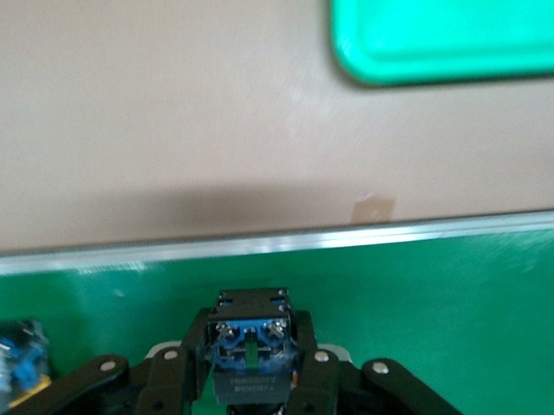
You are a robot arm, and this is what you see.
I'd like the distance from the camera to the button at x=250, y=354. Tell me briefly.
Its depth is about 132 mm.
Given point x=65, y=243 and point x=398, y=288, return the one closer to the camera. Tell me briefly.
Point x=398, y=288 is nearer the lens.
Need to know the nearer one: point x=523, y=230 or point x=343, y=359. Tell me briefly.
Going with point x=343, y=359.
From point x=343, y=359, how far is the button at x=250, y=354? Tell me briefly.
They're about 41 mm apart.
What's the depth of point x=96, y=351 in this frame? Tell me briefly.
Approximately 197 mm.
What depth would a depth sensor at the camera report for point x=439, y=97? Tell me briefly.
Its depth is about 230 mm.
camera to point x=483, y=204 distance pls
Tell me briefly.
About 243 mm from the camera.
